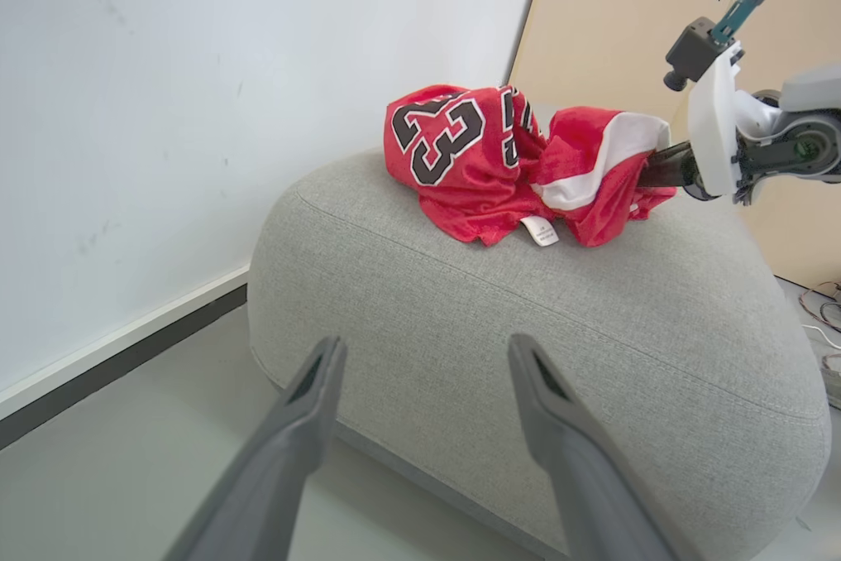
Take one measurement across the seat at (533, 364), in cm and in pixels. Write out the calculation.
Real size ≈ 52.6 cm
Edge pixels: (248, 320), (828, 410)
Size in pixels = sqrt((828 - 248)^2 + (410 - 320)^2) = 587 px
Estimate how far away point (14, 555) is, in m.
0.364
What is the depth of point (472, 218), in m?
0.345
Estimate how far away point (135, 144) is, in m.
0.437
